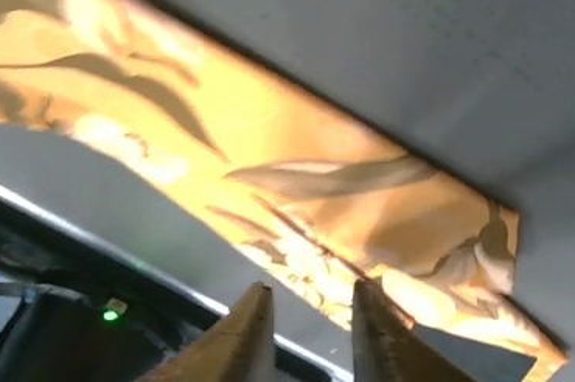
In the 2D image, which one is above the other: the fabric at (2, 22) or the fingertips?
The fabric at (2, 22) appears above the fingertips in the 2D image.
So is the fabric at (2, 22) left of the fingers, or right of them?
Easy: left.
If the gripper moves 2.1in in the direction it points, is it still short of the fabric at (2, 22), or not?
No.
